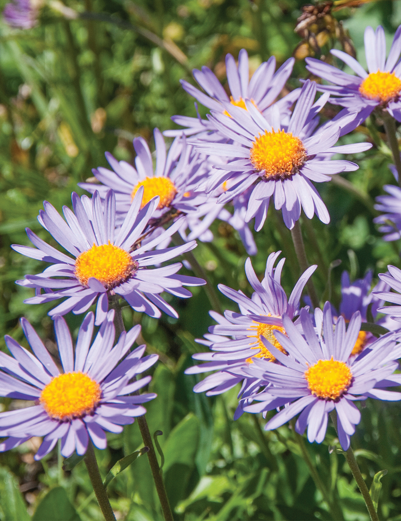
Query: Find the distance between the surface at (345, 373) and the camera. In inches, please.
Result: 7.0
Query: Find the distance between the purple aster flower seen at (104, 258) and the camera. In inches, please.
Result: 7.6
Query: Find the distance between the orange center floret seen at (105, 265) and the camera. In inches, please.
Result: 7.5
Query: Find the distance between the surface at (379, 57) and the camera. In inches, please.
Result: 9.1
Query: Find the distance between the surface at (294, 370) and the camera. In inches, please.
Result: 7.0
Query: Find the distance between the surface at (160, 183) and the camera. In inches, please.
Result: 8.9
